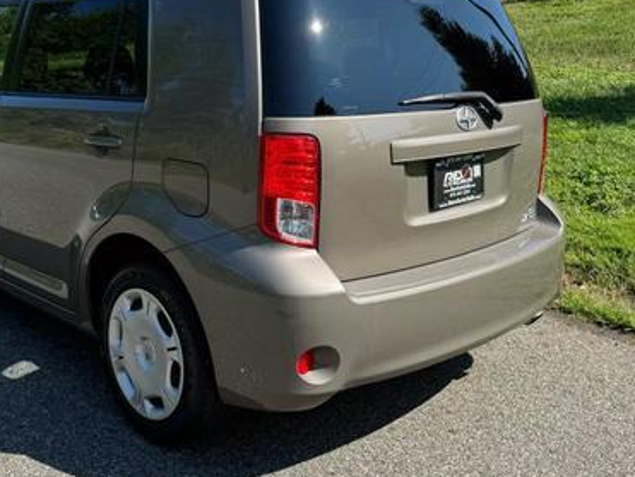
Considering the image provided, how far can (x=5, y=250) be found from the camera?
414 centimetres

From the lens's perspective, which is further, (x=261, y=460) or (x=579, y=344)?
(x=579, y=344)

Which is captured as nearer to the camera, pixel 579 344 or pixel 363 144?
pixel 363 144

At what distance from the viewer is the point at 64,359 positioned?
13.5 ft

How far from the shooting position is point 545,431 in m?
3.48

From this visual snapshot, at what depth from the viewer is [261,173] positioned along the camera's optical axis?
9.19 feet

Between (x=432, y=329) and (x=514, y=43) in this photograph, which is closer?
(x=432, y=329)

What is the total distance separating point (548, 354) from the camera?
421 centimetres

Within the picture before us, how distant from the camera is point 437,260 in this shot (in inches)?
128

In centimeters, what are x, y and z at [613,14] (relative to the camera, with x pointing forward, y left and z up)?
(1292, -452, 343)

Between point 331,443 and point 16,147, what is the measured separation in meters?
2.01

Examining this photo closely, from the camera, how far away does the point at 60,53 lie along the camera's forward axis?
12.3 feet

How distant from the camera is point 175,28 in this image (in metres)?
3.15

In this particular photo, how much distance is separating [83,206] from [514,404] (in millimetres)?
2034

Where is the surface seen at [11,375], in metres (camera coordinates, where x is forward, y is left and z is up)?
(3.92, 1.43, -0.64)

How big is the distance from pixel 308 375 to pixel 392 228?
61 centimetres

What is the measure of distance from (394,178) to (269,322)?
69cm

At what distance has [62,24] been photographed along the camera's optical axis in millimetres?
3769

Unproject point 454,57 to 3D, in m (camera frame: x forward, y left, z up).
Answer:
(3.37, -0.55, 0.73)

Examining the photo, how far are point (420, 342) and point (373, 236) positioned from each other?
43cm

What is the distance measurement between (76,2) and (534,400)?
2.69 meters
